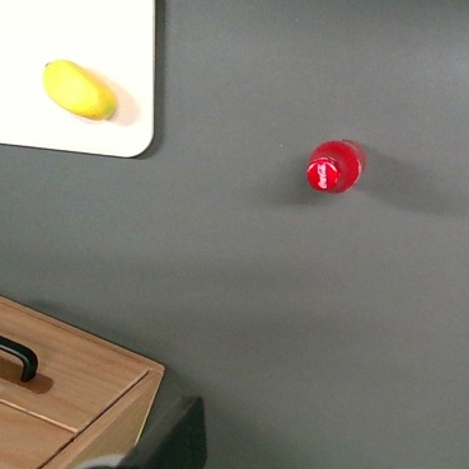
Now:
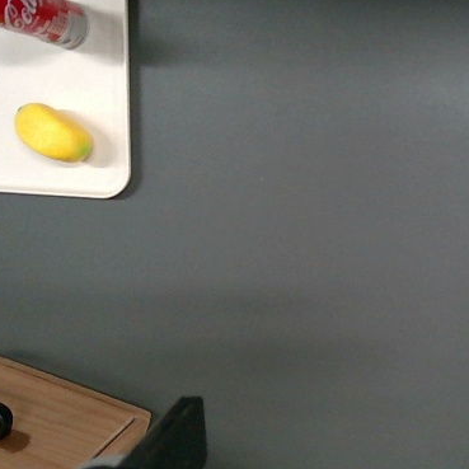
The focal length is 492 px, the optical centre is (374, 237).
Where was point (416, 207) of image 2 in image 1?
[430, 181]
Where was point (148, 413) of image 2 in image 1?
[161, 366]
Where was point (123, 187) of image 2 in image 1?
[146, 147]
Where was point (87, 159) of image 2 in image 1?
[111, 117]
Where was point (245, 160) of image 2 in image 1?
[266, 126]
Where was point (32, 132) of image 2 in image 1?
[59, 88]
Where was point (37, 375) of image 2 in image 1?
[57, 325]
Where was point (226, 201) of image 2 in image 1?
[246, 165]
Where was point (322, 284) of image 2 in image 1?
[334, 250]
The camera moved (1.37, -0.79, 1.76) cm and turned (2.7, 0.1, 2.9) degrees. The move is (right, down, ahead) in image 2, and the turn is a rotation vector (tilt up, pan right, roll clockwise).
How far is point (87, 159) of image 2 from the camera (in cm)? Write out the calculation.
Match in image 1: (111, 117)
Lens distortion: small
With the camera's turn undone = (111, 117) rotated by (-2.7, -0.1, -2.9) degrees = (107, 154)
Shift in x = 107 - 87 = 20 px
Pixels from centre = 107 - 374 = -267 px
Depth = (focal length × move right - pixels from centre × move ahead) / shift = (492 × 1.37 - (-267) × 1.76) / 20 = (674.04 - (-469.92)) / 20 = 1143.96 / 20 = 57.2 cm
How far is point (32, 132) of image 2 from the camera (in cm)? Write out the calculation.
Match in image 1: (59, 88)
Lens distortion: too large to triangulate
Depth by eye ≈ 52.1 cm
